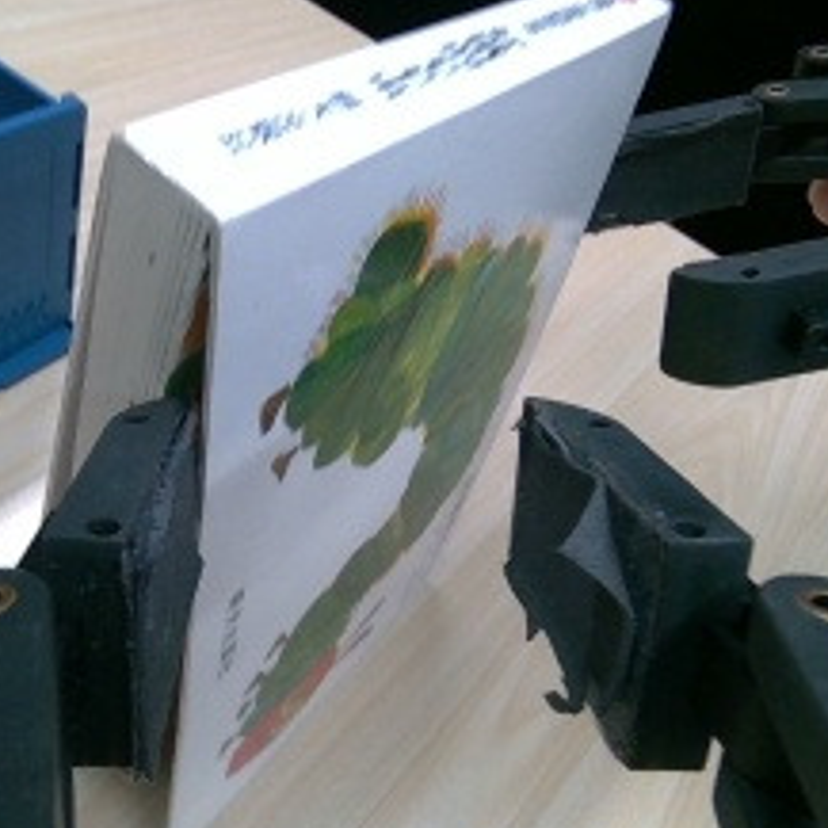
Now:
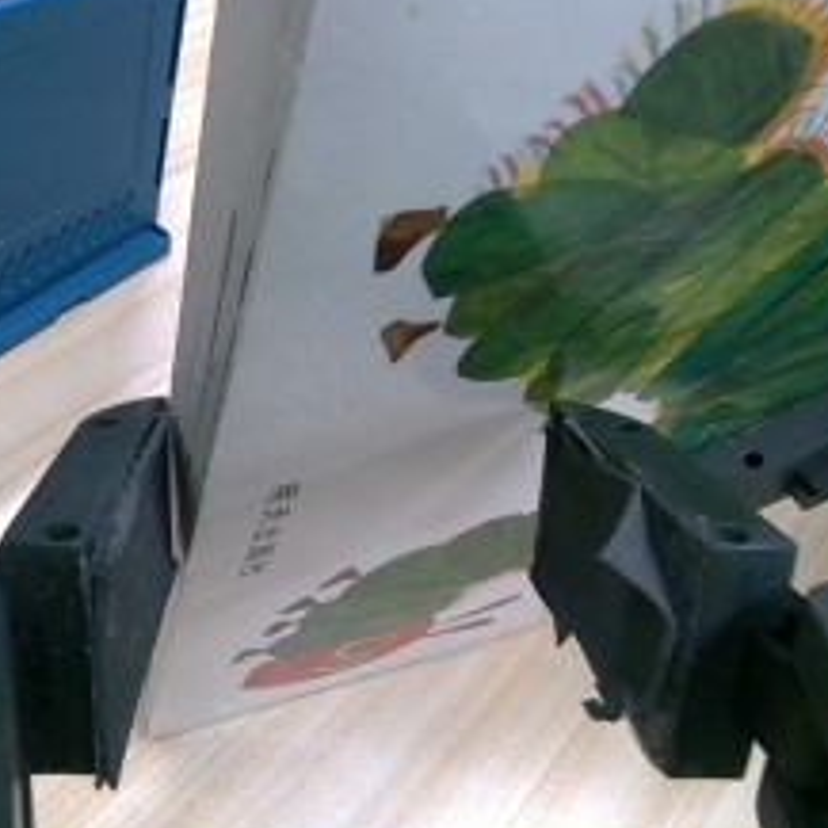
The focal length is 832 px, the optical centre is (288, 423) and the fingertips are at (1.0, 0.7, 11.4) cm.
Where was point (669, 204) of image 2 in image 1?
[392, 320]
